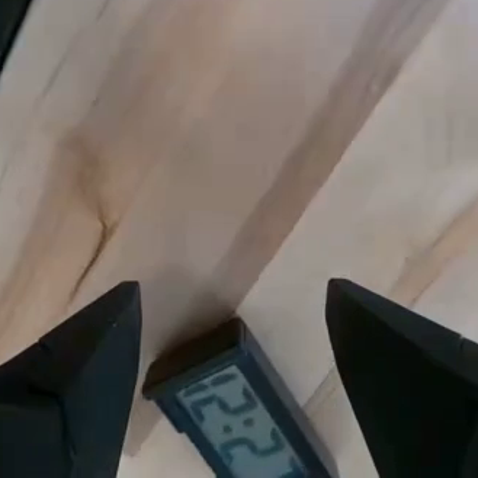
How far from the camera would you say the small digital clock is (inches)? Answer in a sentence. -> The picture puts the small digital clock at a depth of 5.6 inches.
Before grasping the small digital clock, what lateral and vertical alignment move is needed (inches)? Answer in a sentence. -> Aligning the claw with the small digital clock in the end effector's frame takes 0.1 inches to the left and 2.0 inches down.
